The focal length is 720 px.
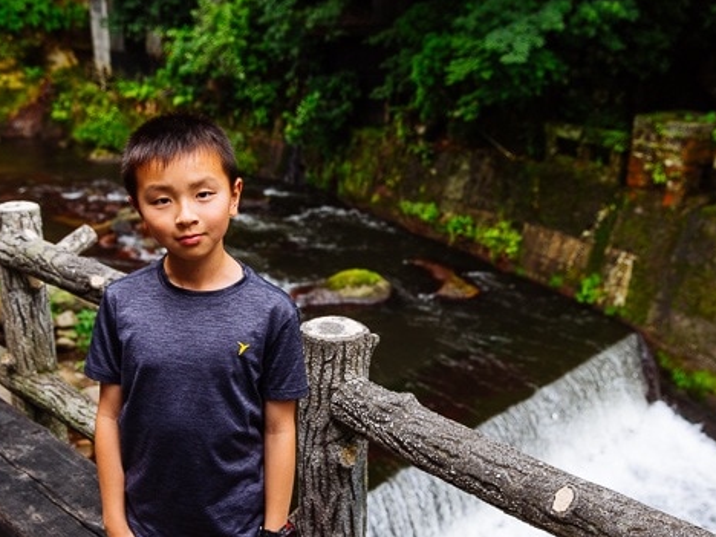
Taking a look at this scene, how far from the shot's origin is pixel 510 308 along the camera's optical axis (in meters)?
7.84

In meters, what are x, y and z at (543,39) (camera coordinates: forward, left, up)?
(7.00, -1.78, 2.20)

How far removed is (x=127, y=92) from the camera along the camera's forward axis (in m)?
15.8

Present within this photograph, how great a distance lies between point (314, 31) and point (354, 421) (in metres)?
10.4

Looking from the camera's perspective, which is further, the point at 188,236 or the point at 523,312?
the point at 523,312

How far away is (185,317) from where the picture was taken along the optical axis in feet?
5.48

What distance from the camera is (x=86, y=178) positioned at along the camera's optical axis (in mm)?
12823

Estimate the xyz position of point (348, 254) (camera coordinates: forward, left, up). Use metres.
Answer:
(9.28, 0.13, 0.18)

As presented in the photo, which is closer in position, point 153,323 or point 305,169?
point 153,323

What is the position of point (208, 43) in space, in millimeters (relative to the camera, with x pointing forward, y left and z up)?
(12998, 2698, 4062)

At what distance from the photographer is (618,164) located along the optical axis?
805 centimetres

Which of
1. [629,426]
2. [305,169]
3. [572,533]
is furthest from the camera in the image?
[305,169]

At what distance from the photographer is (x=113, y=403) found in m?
1.78

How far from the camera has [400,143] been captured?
1052 centimetres

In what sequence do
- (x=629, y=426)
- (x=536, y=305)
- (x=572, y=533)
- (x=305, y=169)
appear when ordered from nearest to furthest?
(x=572, y=533) → (x=629, y=426) → (x=536, y=305) → (x=305, y=169)

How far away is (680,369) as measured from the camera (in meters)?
6.99

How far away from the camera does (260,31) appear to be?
12.7 meters

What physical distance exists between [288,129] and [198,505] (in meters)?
10.6

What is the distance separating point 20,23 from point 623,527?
19141 mm

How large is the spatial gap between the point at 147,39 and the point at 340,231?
9.27 meters

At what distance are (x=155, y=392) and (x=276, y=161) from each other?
11500 mm

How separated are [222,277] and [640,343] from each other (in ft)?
21.1

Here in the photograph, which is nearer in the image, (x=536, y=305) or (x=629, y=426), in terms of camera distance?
(x=629, y=426)
